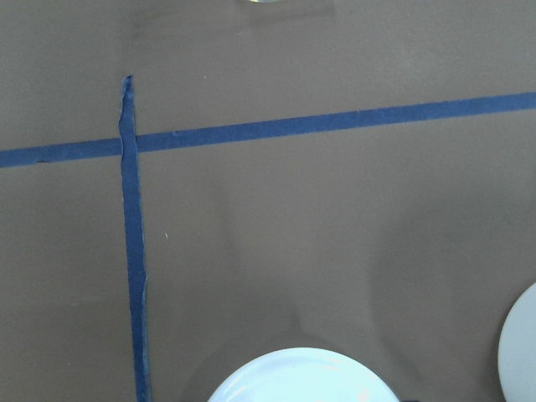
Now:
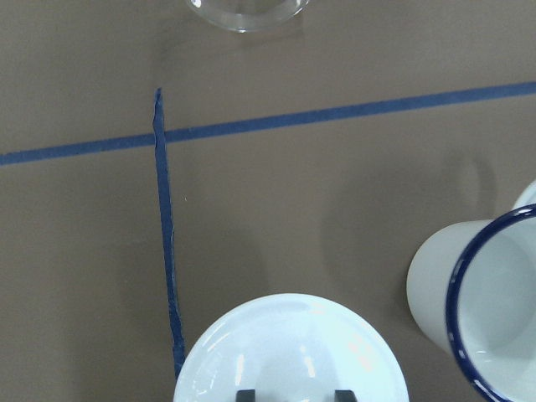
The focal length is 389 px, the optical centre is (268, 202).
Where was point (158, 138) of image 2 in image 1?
[127, 146]
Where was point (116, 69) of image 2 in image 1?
[68, 47]
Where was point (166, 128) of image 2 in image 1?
[138, 131]
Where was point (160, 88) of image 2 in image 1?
[131, 75]
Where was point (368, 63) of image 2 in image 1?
[424, 50]
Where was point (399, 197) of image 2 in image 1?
[475, 233]
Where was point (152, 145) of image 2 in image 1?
[117, 155]
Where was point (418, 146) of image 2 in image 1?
[497, 162]
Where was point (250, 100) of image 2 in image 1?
[263, 94]
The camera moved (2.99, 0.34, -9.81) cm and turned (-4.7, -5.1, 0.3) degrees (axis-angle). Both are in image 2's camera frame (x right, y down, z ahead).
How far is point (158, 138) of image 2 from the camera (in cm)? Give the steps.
Match in image 1: (127, 146)
Lens distortion: small
With the camera's turn undone = (127, 146) rotated by (4.7, 5.1, -0.3) degrees = (163, 116)
Parallax in y = 116 − 138 = -22 px
Pixels from centre = 116 − 202 = -86 px
Depth = (focal length × move down − pixels from centre × move ahead) ÷ parallax = (389 × 0.34 − (-86) × (-9.81)) ÷ (-22) = (132.26 − 843.66) ÷ (-22) = -711.4 ÷ (-22) = 32.3 cm
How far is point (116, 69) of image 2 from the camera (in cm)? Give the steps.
Match in image 1: (68, 47)
Lens distortion: small
With the camera's turn undone = (68, 47) rotated by (4.7, 5.1, -0.3) degrees = (103, 17)
Parallax in y = 17 − 69 = -52 px
Pixels from centre = 17 − 202 = -185 px
Depth = (focal length × move down − pixels from centre × move ahead) ÷ parallax = (389 × 0.34 − (-185) × (-9.81)) ÷ (-52) = (132.26 − 1814.85) ÷ (-52) = -1682.59 ÷ (-52) = 32.4 cm
